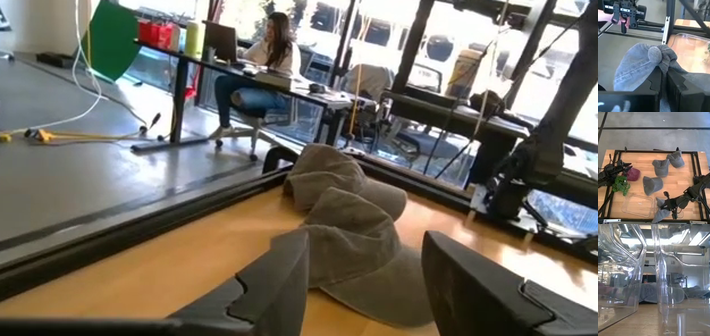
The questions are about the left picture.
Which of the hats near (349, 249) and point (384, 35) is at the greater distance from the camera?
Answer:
Point (384, 35).
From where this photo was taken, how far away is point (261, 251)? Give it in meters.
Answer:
Approx. 0.428 m.
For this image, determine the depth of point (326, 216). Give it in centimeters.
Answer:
Approx. 46.8 cm.
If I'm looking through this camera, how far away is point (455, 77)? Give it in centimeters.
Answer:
Approx. 153.9 cm.
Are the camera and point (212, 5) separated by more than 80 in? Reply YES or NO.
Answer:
YES.
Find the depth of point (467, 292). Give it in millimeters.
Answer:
Approx. 69 mm.
